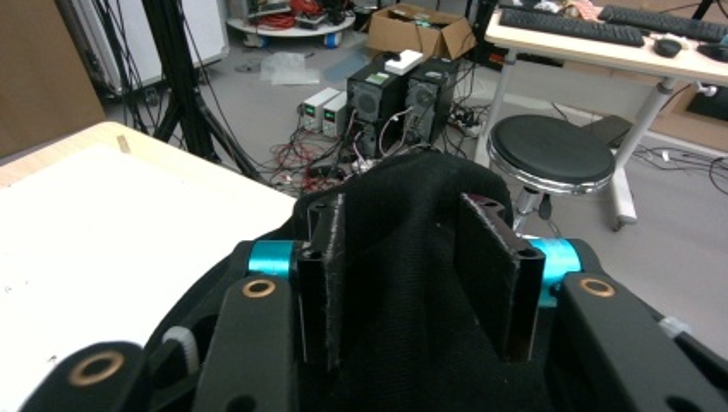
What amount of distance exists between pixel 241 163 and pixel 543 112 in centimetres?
171.2

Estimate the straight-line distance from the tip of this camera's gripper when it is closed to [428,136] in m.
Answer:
1.675

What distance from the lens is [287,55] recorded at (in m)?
2.565

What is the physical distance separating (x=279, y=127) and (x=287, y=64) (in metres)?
0.793

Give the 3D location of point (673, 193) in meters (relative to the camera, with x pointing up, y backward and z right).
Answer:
(0.055, -1.668, 1.397)

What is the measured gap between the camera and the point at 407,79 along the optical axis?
1.630 m

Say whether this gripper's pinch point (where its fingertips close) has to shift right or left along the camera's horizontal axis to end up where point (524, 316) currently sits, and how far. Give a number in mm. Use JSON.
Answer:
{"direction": "right", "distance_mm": 23}

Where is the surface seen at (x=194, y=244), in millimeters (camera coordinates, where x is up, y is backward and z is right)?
(-49, -459, -209)

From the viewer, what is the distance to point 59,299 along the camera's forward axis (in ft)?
1.292

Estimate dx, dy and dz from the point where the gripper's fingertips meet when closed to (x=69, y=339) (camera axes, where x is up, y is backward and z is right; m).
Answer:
(-0.124, -0.250, -0.297)

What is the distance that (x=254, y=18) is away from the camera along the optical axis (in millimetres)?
2640

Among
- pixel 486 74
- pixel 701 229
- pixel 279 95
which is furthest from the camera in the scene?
pixel 486 74

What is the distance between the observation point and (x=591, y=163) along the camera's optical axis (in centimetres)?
91.5

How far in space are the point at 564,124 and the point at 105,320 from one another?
1125 mm

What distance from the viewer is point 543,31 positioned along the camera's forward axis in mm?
1220

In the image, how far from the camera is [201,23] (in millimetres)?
2091

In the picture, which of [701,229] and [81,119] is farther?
[81,119]

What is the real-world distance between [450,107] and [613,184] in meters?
0.788

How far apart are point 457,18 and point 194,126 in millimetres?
1935

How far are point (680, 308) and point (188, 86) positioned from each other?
6.043 feet

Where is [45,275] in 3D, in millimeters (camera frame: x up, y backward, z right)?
(-79, -415, -357)

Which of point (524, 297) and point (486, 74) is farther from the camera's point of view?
point (486, 74)

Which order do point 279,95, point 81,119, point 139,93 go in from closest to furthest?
point 139,93
point 81,119
point 279,95

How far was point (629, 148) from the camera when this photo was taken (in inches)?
60.86

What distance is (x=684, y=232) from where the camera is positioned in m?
1.474

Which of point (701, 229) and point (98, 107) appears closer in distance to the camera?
point (701, 229)

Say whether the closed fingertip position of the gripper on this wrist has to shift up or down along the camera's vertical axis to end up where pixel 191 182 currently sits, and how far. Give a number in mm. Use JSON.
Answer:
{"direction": "up", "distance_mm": 40}
